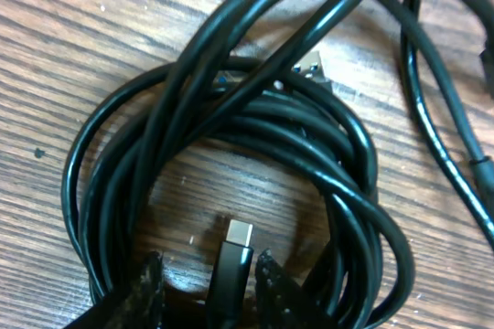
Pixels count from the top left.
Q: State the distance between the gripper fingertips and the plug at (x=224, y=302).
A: 1.3 centimeters.
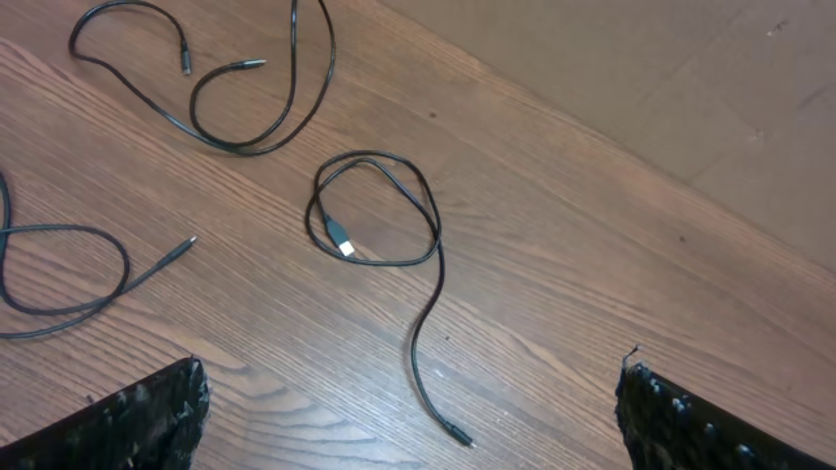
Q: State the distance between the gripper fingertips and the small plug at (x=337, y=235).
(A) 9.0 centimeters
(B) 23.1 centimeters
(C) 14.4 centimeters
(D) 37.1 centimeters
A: D
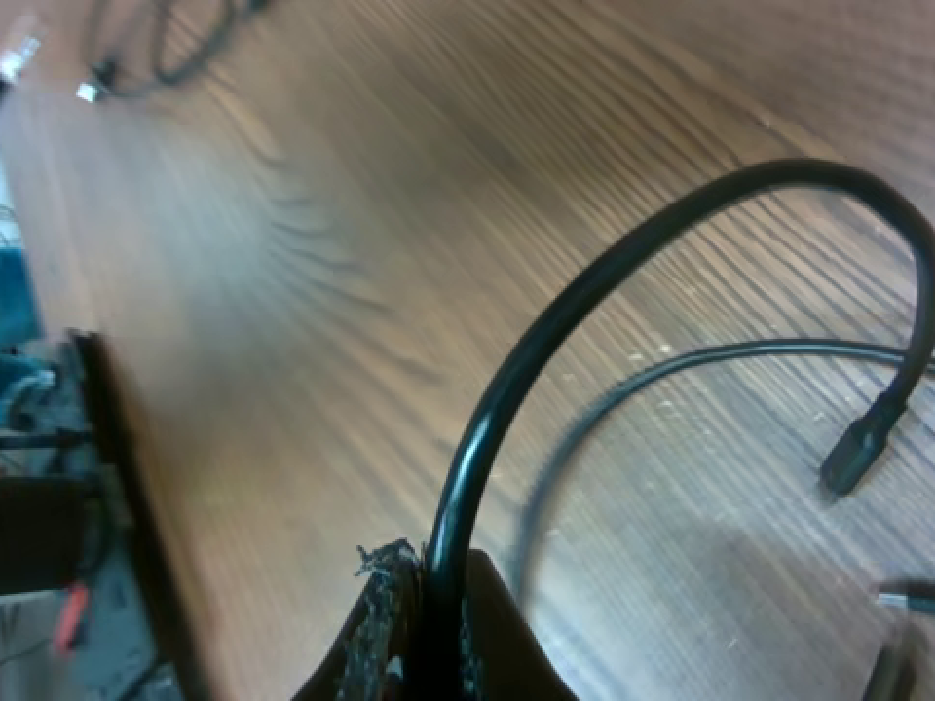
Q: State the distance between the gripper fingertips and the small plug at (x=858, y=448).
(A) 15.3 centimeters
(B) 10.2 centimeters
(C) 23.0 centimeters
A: A
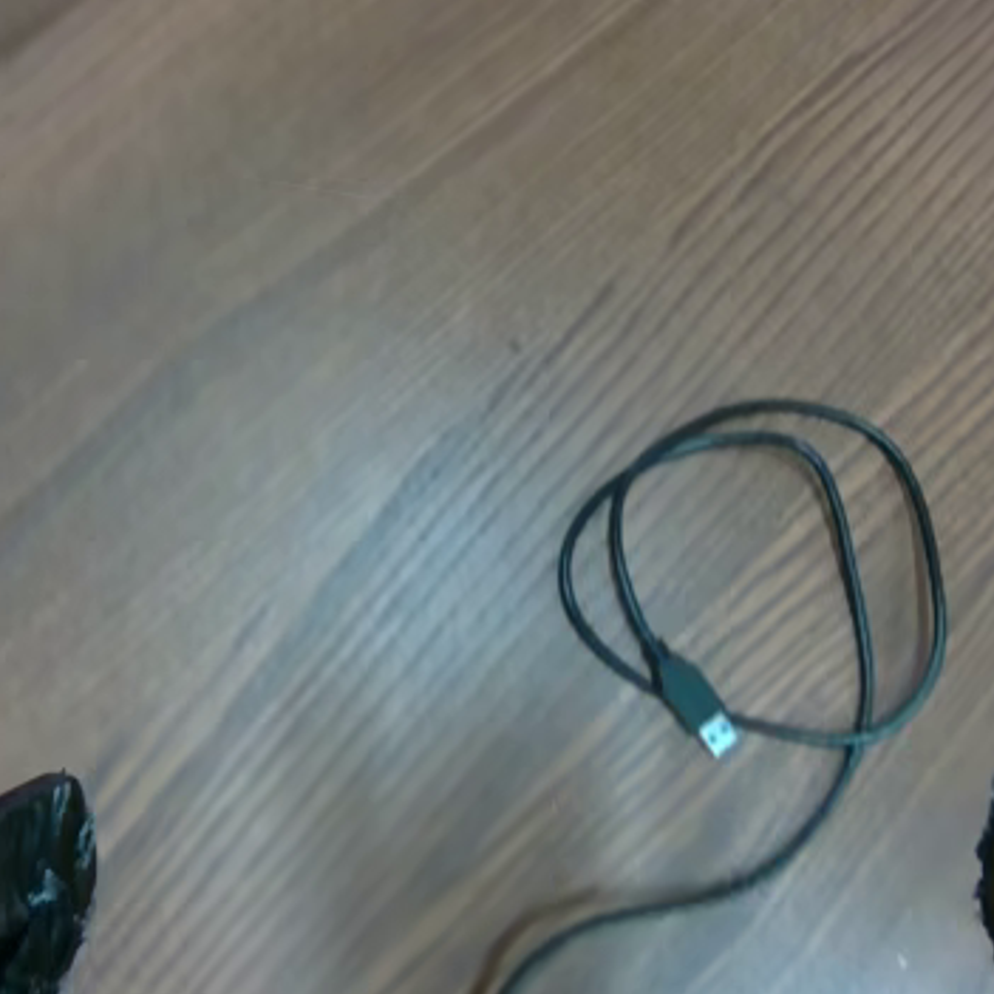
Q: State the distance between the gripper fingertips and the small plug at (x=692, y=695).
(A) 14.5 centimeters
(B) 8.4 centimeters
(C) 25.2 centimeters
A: C
